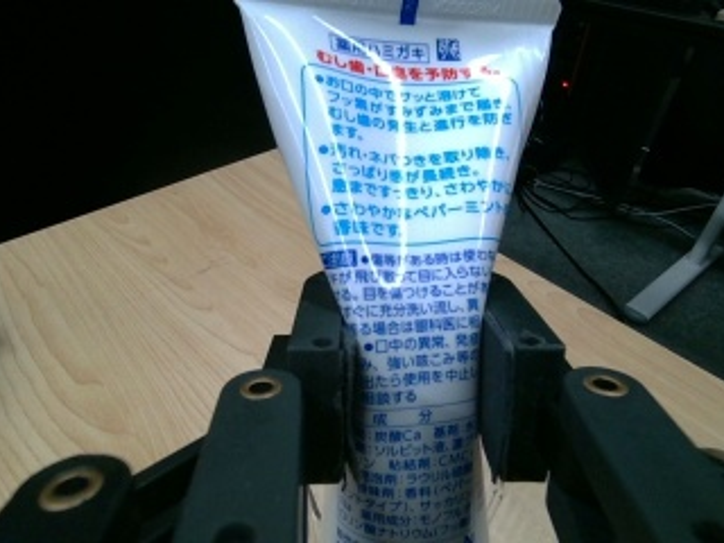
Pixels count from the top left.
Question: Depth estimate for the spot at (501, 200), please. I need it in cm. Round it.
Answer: Along the camera's viewing axis, the spot at (501, 200) is 8 centimetres out.

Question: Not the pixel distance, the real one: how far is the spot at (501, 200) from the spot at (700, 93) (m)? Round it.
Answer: In the real scene, the spot at (501, 200) and the spot at (700, 93) are separated by 2.13 metres, point to point.

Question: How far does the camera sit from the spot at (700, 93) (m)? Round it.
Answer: The distance from the camera to the spot at (700, 93) is 1.74 metres.

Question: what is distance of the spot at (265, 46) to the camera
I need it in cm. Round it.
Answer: The spot at (265, 46) has a depth from the camera of 8 centimetres.

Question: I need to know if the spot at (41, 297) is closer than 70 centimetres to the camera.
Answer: yes

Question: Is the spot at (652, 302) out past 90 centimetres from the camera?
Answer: yes

